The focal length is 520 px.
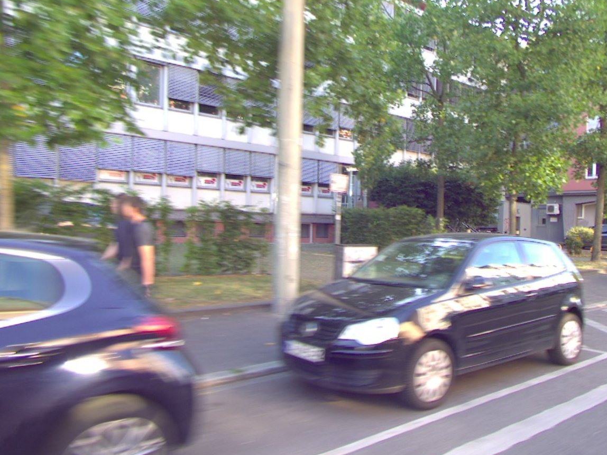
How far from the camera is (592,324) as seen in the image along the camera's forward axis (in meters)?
8.09

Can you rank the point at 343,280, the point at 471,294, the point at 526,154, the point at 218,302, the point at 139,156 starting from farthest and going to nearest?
the point at 139,156, the point at 526,154, the point at 218,302, the point at 343,280, the point at 471,294

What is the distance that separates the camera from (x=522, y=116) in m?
13.5

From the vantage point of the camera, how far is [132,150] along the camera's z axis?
22627 mm

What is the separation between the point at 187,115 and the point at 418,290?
21.5 meters

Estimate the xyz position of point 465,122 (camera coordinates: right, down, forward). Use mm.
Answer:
(5780, -3579, 18397)

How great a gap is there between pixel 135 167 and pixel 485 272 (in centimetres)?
2018

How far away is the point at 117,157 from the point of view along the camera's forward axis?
2224 cm

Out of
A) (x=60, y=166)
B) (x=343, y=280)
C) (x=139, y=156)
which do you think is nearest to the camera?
(x=343, y=280)

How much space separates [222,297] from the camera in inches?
354

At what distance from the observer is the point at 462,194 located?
24700 millimetres

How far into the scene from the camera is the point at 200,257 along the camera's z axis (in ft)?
39.0

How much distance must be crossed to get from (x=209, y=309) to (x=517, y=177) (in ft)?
47.8

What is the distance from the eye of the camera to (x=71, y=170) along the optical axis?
21191 millimetres

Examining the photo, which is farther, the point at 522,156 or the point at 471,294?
the point at 522,156

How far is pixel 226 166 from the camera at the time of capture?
25372mm

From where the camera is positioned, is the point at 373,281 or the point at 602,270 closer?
the point at 373,281

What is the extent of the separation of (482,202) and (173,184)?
47.1 ft

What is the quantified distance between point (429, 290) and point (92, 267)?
9.21 feet

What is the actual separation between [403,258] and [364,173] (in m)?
15.5

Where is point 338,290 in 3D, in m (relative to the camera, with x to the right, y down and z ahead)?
(0.34, 0.58, 4.99)

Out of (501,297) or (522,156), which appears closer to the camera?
(501,297)

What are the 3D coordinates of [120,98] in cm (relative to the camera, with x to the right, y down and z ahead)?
(-286, -195, 839)
